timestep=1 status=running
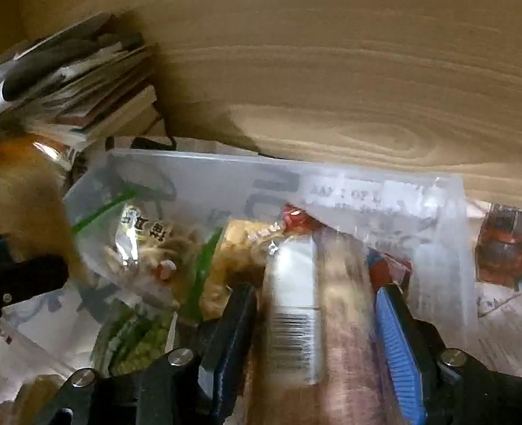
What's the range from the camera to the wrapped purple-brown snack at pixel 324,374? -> 9.2 centimeters
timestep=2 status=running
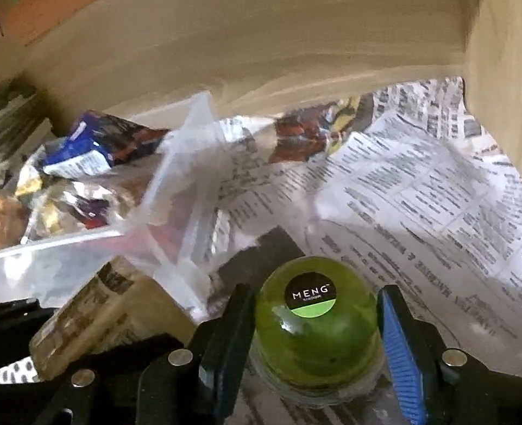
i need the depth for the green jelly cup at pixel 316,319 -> 8.9 centimeters
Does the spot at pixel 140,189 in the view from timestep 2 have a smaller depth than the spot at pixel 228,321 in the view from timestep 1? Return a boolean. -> False
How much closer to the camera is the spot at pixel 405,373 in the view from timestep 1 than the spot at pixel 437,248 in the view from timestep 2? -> 10.5 centimeters
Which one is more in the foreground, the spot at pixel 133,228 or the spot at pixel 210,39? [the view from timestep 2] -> The spot at pixel 133,228
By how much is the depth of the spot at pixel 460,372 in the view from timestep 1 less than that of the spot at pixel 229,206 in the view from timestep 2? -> 20.2 centimeters
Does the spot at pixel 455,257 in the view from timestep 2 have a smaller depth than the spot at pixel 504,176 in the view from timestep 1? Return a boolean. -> True
